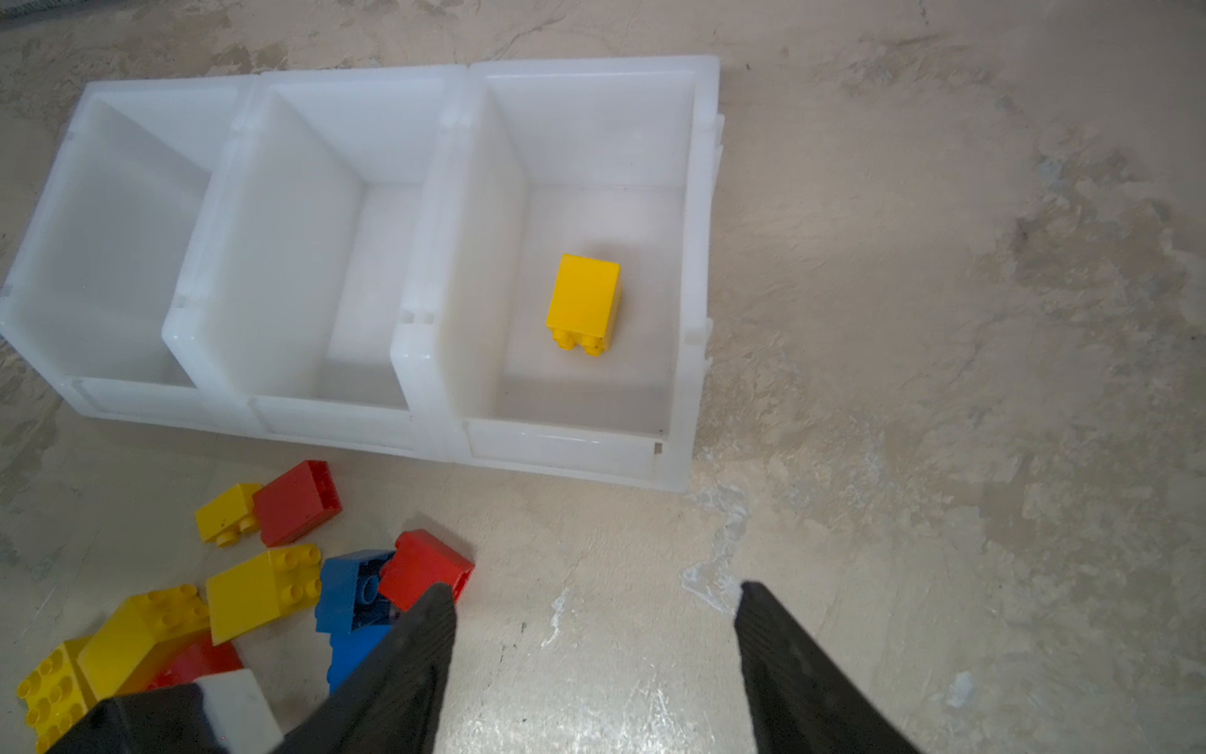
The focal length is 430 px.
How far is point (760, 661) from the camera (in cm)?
8.3
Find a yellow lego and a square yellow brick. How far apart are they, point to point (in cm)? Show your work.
Yellow lego: pixel (588, 289), depth ≈ 22.1 cm
Square yellow brick: pixel (157, 621), depth ≈ 22.6 cm
Gap in the image plane ≈ 28.3 cm
Depth gap = 22.6 − 22.1 = 0.5 cm
Straight-line distance = √(gap in the image plane² + depth gap²) = √(28.3² + 0.5²) = 28.3 cm
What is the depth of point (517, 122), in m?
0.23
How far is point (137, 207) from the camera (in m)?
0.27
